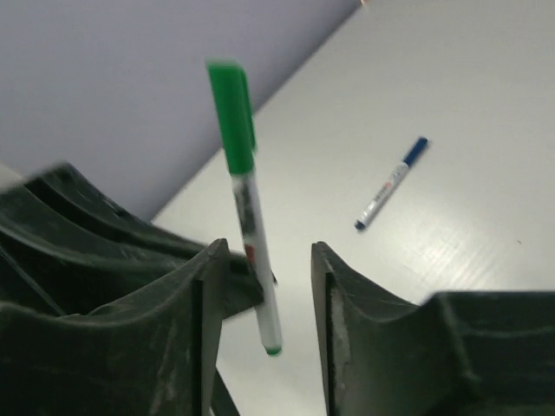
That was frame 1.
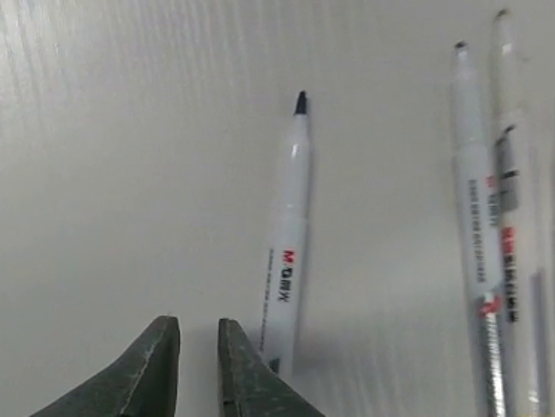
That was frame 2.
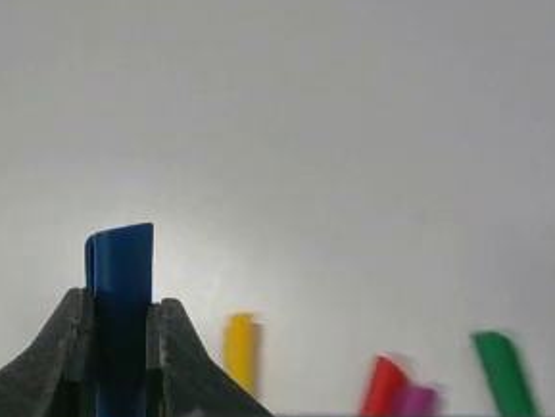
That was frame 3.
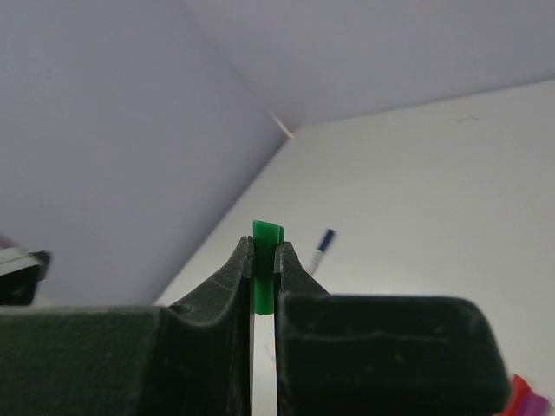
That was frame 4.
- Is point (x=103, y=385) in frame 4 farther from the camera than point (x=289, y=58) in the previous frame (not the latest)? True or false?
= False.
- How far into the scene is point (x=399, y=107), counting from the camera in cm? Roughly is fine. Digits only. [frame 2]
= 18
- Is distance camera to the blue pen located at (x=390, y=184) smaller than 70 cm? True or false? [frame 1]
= True.
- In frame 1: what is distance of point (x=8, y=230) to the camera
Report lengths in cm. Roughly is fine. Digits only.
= 14
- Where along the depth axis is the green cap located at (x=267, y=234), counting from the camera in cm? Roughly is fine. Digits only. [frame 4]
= 15
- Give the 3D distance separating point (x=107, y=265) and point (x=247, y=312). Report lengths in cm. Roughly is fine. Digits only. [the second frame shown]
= 4
